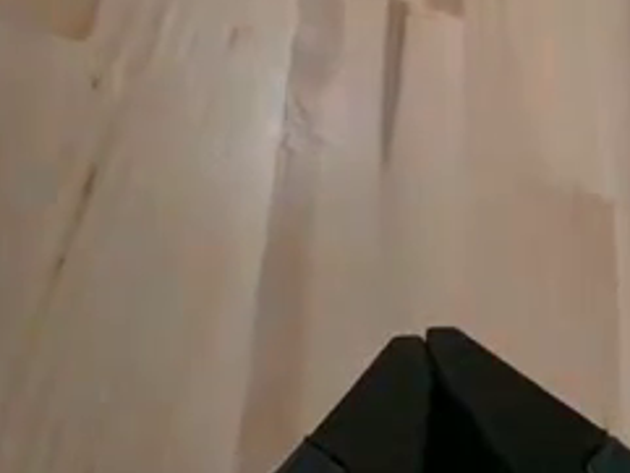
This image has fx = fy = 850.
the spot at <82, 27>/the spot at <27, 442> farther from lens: The spot at <82, 27>.
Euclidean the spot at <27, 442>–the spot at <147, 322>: 3.0 cm.
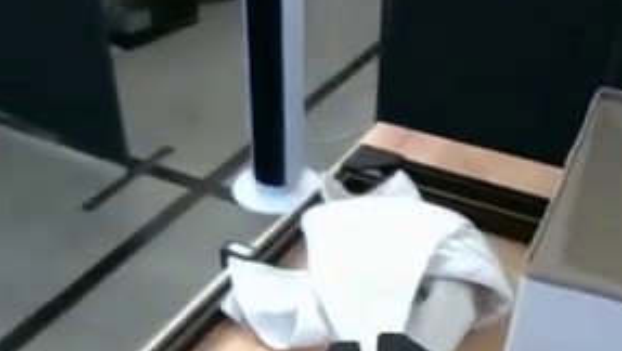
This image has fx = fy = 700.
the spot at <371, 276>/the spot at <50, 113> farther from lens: The spot at <50, 113>.
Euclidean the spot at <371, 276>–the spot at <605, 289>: 26.5 cm.
